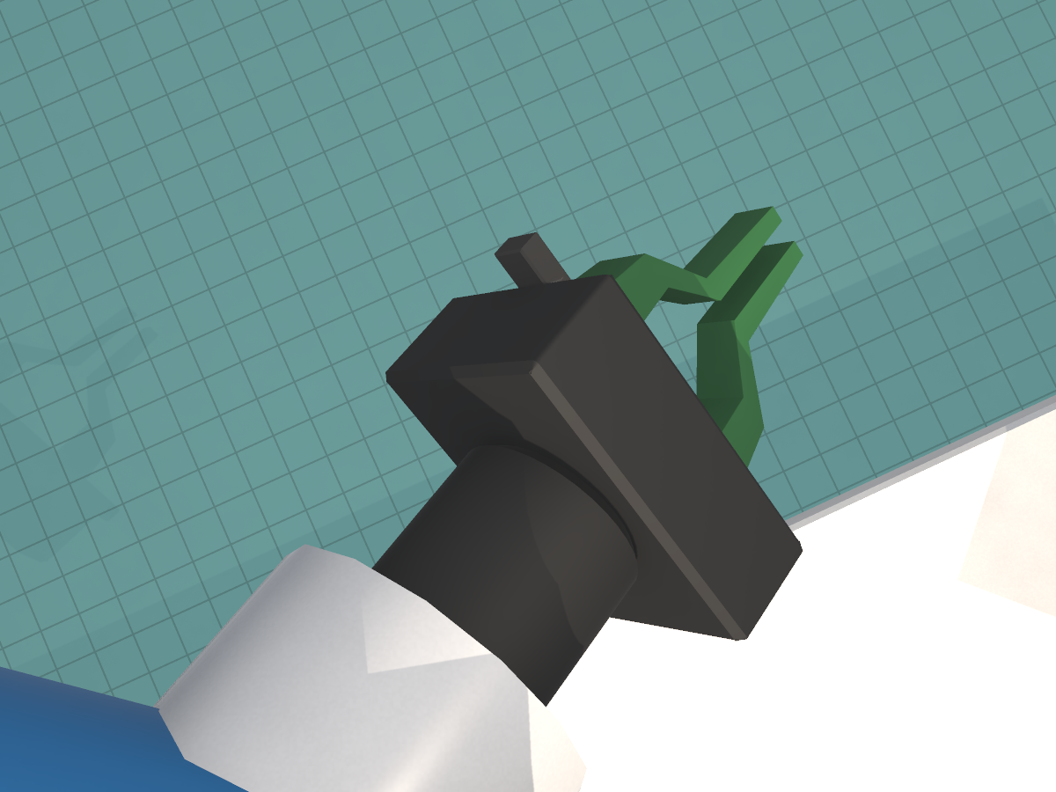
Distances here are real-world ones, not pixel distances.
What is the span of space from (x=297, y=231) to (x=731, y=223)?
892 millimetres

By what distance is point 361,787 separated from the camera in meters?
0.192

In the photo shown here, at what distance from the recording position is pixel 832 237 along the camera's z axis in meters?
1.139

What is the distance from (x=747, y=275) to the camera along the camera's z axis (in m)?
0.291

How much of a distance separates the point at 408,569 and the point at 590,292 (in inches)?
2.36

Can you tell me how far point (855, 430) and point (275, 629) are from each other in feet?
3.194

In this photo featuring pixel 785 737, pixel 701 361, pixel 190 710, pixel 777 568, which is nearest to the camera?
pixel 190 710

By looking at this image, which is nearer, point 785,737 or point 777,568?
point 777,568

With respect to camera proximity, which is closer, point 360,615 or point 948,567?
point 360,615

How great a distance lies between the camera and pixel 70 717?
0.198 m

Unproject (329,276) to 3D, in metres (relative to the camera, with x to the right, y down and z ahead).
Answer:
(-0.180, -0.108, 1.136)

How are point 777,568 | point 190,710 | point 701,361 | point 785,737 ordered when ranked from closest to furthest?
point 190,710 < point 777,568 < point 701,361 < point 785,737

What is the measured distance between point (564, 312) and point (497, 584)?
50 mm

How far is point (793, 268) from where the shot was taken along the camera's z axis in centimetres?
29.0

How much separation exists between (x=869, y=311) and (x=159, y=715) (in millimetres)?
1006

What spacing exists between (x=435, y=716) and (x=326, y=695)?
0.018 metres

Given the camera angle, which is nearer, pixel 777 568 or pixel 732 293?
pixel 777 568

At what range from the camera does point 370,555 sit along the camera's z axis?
1112 mm

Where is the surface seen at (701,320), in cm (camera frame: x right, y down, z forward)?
(4.0, -1.7, 28.7)

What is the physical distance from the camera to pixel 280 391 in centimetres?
112.6

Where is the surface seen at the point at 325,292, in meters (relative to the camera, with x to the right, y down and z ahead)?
(-0.184, -0.094, 1.135)

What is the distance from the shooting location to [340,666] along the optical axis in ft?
0.658

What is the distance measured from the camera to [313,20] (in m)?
1.158
